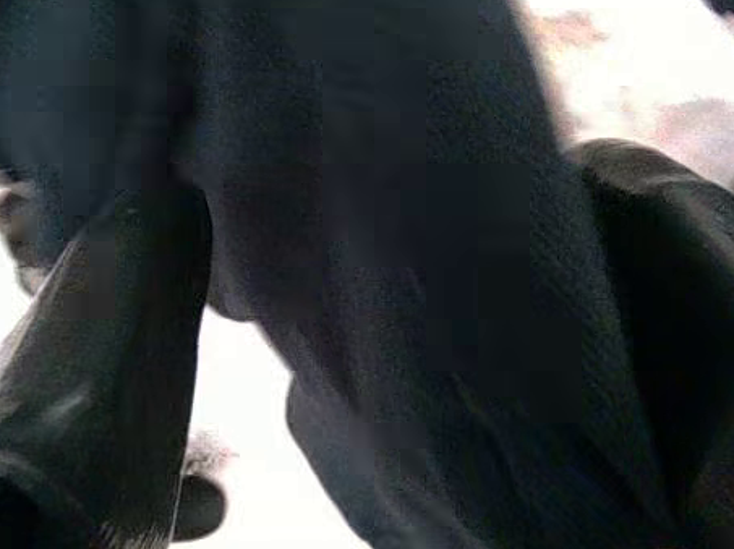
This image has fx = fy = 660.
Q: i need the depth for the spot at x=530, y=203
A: 6.2 cm from the camera.
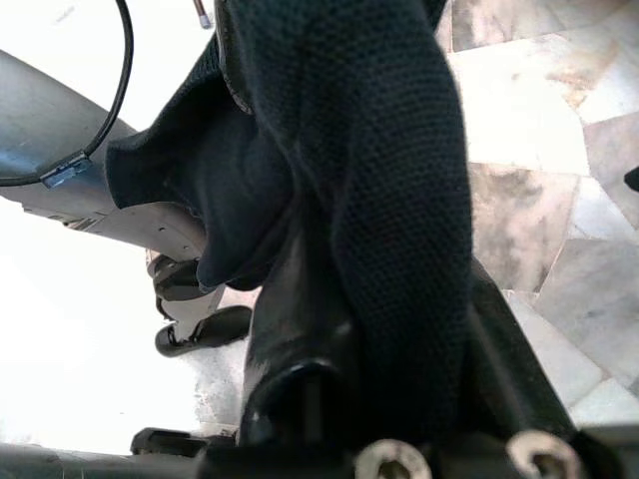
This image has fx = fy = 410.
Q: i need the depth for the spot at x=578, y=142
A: 92.5 cm from the camera.
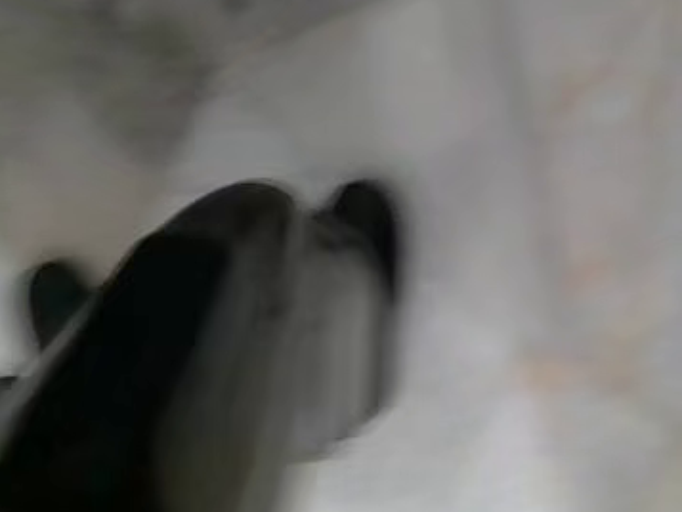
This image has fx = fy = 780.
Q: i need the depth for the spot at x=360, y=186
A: 59.0 cm from the camera.
